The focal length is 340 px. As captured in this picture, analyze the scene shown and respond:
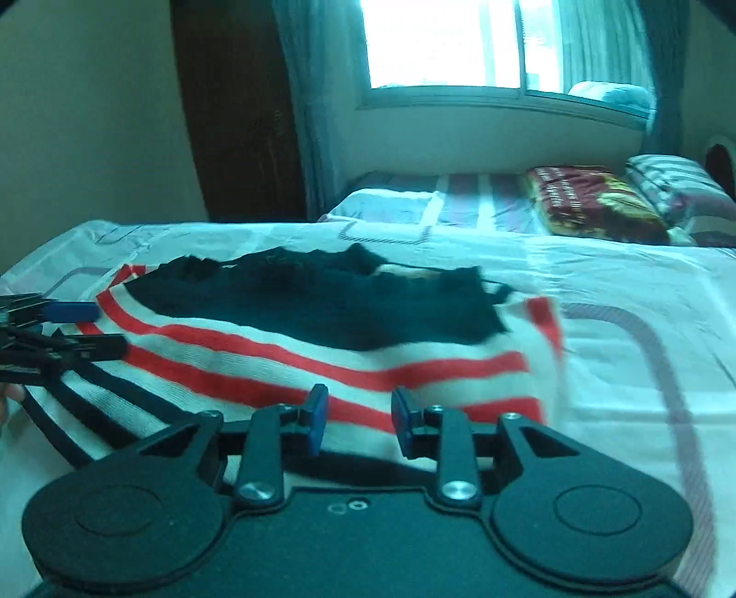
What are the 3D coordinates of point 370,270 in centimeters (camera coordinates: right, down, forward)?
(0.6, -4.3, 32.6)

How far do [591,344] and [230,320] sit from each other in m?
0.293

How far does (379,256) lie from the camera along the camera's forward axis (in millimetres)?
340

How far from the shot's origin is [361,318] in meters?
0.261

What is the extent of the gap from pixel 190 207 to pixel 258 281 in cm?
233.0

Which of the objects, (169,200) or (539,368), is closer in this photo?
(539,368)

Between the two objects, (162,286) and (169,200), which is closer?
(162,286)

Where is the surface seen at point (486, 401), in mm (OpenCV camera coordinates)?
(66, 46, 174)

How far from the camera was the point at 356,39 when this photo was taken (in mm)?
1415

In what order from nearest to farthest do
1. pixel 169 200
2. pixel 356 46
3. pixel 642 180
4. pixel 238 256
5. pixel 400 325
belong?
1. pixel 400 325
2. pixel 238 256
3. pixel 642 180
4. pixel 356 46
5. pixel 169 200

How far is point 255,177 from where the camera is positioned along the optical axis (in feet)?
6.675

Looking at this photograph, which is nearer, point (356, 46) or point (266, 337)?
point (266, 337)

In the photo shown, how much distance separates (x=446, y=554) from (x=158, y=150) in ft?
8.333

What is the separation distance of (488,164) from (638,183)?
0.801m

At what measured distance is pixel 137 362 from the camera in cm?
23.6

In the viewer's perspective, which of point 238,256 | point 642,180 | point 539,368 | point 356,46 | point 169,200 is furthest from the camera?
point 169,200

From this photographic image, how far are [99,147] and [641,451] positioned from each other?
240.6 cm

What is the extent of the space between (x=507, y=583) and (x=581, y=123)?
1986 millimetres

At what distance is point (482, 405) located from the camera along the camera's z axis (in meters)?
0.173

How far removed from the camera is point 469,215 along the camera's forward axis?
1189mm

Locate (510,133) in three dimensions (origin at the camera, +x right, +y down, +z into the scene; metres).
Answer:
(0.759, -0.942, 1.483)

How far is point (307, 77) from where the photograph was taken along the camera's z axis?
1.449m

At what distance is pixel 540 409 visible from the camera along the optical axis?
163 millimetres
